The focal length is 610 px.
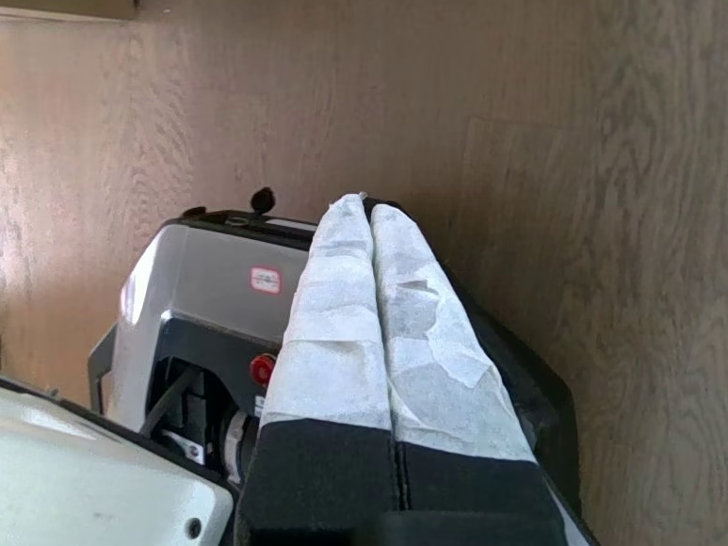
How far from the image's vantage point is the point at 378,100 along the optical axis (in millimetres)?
702

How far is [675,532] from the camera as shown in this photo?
672 millimetres

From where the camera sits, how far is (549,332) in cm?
67.9

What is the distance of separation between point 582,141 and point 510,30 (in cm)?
13.3

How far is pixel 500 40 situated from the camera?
625 millimetres

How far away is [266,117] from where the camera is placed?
0.779m

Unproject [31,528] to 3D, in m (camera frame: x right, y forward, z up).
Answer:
(-0.152, 0.266, -0.117)

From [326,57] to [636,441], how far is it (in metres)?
0.549

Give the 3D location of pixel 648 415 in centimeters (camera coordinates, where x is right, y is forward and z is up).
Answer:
(29.0, 65.4, -14.6)

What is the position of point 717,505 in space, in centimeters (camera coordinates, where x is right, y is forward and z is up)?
(35.3, 64.6, -23.3)

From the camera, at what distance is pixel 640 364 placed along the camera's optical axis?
645mm

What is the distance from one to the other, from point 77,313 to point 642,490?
3.085ft

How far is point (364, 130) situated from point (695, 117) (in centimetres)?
33.6

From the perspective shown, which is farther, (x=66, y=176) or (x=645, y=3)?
(x=66, y=176)

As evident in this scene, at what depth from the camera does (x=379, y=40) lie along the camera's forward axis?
68.4 centimetres

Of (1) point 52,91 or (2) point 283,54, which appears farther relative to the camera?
(1) point 52,91

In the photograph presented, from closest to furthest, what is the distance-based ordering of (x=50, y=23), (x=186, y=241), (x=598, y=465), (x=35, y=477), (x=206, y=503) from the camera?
(x=35, y=477) < (x=206, y=503) < (x=186, y=241) < (x=598, y=465) < (x=50, y=23)

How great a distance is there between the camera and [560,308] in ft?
2.188

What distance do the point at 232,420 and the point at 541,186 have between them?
0.410 meters

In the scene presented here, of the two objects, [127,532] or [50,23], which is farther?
[50,23]

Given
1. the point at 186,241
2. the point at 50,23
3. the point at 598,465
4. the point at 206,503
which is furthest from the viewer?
the point at 50,23

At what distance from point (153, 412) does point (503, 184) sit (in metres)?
0.447

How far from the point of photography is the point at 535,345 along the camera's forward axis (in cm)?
69.1
